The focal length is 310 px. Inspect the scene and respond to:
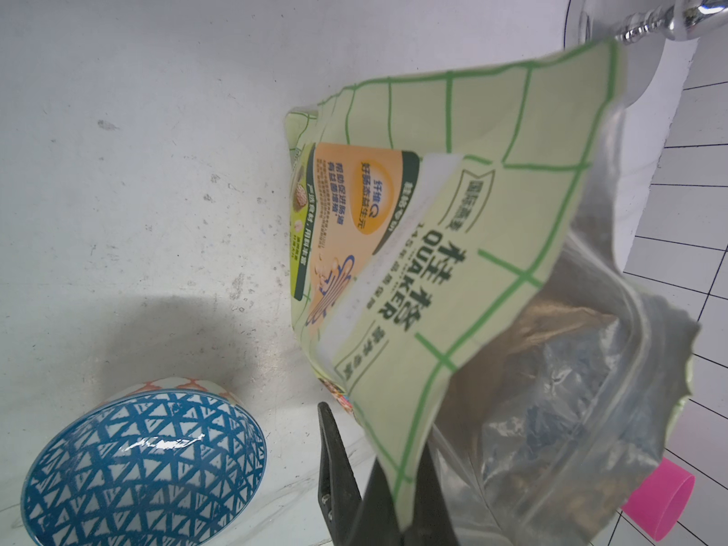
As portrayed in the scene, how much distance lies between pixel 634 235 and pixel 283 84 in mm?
525

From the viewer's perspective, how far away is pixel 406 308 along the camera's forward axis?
0.07 meters

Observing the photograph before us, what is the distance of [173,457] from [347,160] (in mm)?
249

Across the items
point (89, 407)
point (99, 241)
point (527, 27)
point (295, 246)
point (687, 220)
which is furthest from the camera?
point (687, 220)

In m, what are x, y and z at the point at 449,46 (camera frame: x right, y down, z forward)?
(0.072, -0.178, 0.252)

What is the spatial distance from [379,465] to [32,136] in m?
0.24

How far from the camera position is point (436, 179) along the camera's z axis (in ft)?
0.26

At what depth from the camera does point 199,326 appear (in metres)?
0.24

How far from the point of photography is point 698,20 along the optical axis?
24.2 centimetres

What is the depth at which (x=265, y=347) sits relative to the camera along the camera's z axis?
0.858 feet

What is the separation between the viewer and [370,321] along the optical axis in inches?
3.35

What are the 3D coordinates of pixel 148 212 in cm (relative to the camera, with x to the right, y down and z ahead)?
(-13.7, -3.6, 20.8)

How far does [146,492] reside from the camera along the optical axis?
9.08 inches

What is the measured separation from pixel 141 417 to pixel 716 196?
0.69m

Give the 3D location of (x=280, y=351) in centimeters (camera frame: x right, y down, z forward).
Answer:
(-7.0, 6.2, 26.7)

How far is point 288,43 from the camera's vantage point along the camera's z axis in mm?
211

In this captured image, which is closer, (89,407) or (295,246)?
(295,246)

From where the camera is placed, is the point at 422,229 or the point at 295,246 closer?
the point at 422,229

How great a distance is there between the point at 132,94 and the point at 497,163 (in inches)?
8.64

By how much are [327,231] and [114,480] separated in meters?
0.23

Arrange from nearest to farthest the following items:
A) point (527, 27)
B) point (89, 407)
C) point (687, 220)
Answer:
point (89, 407)
point (527, 27)
point (687, 220)

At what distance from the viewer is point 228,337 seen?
9.76 inches

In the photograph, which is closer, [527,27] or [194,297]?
[194,297]
